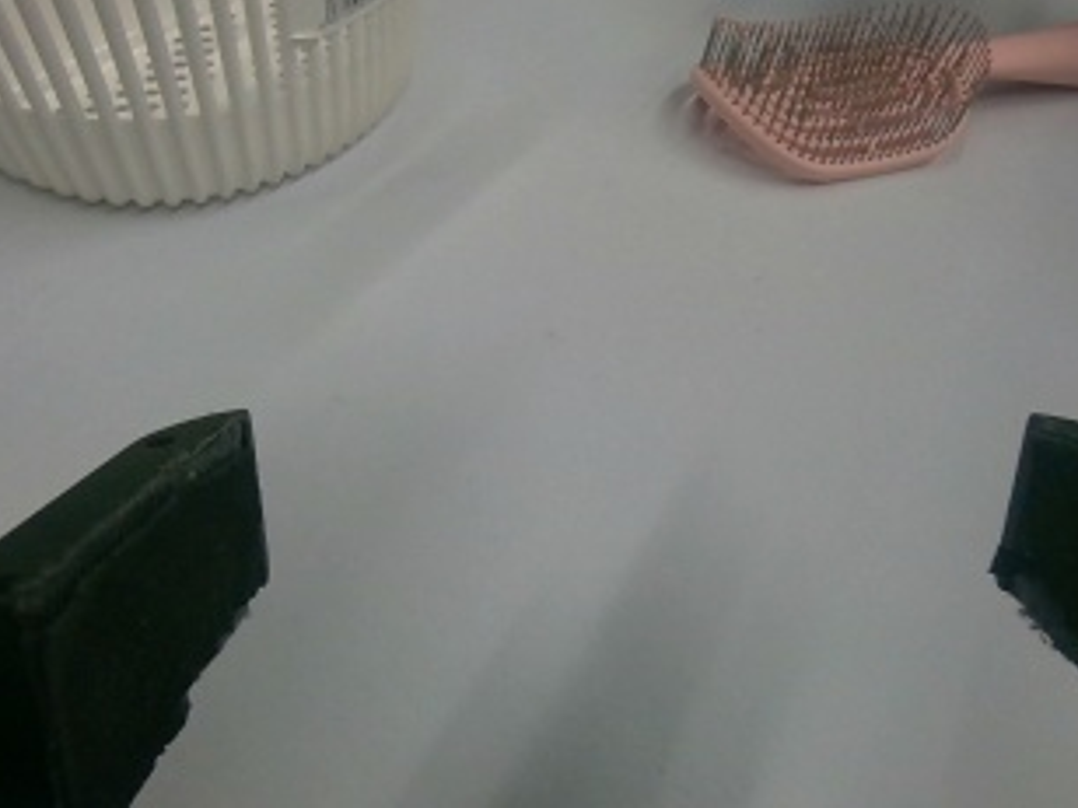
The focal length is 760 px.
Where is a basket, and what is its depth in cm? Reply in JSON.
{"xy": [145, 85], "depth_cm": 18.6}
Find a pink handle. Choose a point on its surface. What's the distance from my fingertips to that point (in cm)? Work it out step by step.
Where the fingertips would meet: pixel (628, 439), depth ≈ 11.4 cm
Pink handle: pixel (1076, 54), depth ≈ 32.8 cm
Forward = object depth - fingertip depth = 32.8 - 11.4 = 21.4 cm
Right of the fingertips ≈ 21.4 cm
Down from the fingertips ≈ -15.4 cm
Distance = sqrt(forward^2 + right^2 + down^2) = sqrt(21.4^2 + 21.4^2 + (-15.4)^2) = 34.0 cm
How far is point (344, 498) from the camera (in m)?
0.172
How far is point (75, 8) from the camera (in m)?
0.167
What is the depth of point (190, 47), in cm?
18.3
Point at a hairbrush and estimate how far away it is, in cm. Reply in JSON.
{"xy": [845, 89], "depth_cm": 30.1}
